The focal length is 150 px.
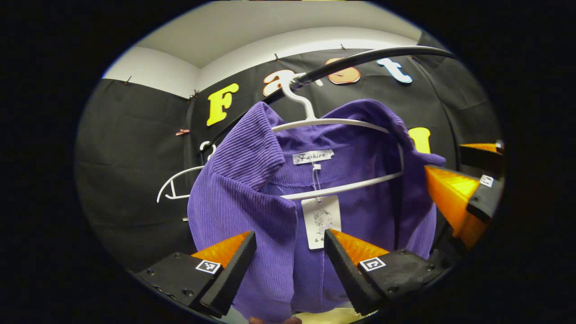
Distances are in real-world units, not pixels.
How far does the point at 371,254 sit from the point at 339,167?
0.13 m

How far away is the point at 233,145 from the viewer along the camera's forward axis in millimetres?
153

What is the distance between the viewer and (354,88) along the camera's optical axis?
0.62 metres

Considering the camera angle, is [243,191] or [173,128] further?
[173,128]

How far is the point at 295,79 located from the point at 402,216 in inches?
10.15

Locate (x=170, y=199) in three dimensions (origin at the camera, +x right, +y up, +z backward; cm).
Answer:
(-80.4, -26.9, -71.5)

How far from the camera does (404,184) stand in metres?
0.14

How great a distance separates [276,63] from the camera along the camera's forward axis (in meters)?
0.77

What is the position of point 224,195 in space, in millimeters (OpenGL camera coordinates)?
(-73, -40, -150)

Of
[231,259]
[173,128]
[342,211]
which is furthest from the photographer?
[173,128]

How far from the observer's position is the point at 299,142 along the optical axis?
189 mm

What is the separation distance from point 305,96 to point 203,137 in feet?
2.46

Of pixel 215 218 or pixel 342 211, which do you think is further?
pixel 342 211

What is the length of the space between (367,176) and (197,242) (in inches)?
10.00

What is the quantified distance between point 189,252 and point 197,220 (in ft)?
3.37

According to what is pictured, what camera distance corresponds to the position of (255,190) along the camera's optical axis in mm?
145

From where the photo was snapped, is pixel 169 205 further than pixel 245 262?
Yes

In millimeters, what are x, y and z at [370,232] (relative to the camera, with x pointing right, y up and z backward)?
(121, -114, -165)

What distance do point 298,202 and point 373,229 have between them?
0.409ft

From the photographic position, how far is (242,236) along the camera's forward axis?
0.391ft

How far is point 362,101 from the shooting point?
0.15 meters

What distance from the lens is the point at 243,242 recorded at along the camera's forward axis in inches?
4.17

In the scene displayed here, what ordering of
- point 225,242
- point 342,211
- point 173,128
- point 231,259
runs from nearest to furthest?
point 231,259, point 225,242, point 342,211, point 173,128
